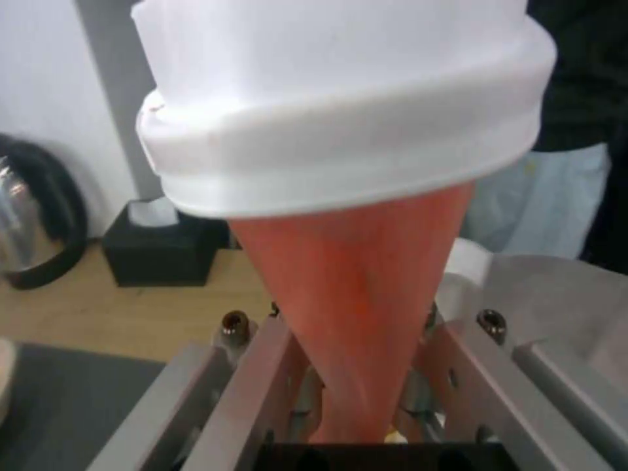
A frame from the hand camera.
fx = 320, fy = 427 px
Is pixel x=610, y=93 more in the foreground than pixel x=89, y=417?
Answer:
no
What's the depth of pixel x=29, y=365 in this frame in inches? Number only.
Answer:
22.6
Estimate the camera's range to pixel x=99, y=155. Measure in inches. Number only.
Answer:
27.3
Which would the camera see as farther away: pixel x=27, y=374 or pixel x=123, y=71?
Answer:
pixel x=123, y=71
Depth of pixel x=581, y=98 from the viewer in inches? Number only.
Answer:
25.5
